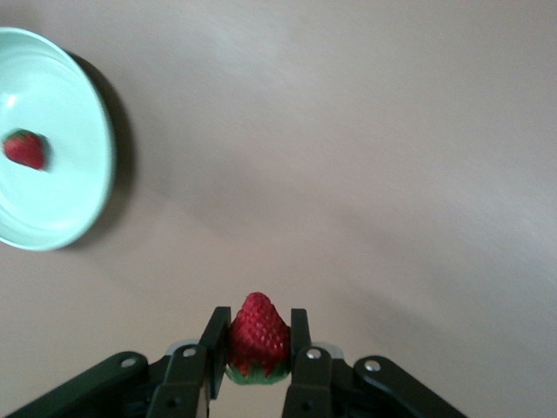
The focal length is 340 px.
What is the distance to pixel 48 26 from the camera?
1.005 feet

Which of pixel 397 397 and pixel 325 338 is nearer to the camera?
pixel 397 397

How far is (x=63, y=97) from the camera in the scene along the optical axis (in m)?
0.310

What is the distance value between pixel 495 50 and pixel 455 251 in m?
0.143

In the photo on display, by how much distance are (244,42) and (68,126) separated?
186 millimetres

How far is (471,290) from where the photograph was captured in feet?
0.844

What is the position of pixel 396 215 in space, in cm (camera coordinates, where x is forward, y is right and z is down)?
(26.2, 8.9, 0.2)

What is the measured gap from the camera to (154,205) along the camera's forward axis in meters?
0.311

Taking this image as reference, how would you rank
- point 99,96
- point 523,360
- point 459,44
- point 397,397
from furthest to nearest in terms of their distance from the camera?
point 99,96
point 523,360
point 459,44
point 397,397

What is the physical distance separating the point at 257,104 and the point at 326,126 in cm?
6.0

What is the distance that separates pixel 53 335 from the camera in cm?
36.9

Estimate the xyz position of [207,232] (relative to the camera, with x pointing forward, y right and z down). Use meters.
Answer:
(0.303, -0.066, 0.017)

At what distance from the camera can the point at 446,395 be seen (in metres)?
0.276

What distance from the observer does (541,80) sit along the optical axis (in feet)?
0.735

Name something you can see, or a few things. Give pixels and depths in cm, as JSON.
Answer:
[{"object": "red strawberry", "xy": [258, 336], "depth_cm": 13.6}, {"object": "mint-green plate", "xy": [83, 187], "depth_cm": 31.9}]

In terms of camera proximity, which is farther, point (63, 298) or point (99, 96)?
point (63, 298)

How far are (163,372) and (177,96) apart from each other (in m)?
0.238

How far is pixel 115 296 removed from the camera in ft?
1.114
